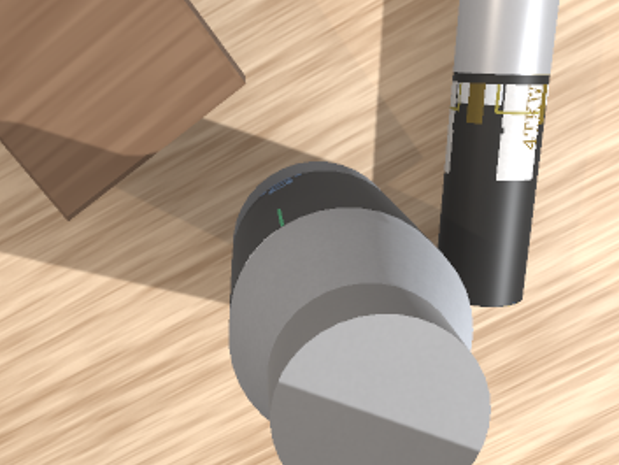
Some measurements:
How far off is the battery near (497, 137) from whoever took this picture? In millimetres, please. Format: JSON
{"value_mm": 166}

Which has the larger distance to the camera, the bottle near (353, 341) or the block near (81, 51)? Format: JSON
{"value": "block"}

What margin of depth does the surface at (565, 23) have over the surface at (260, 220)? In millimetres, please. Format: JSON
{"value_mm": 34}

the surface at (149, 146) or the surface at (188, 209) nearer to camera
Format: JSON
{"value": "surface at (149, 146)"}

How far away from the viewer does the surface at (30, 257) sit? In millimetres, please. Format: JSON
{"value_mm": 184}

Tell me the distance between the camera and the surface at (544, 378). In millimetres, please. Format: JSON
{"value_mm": 204}

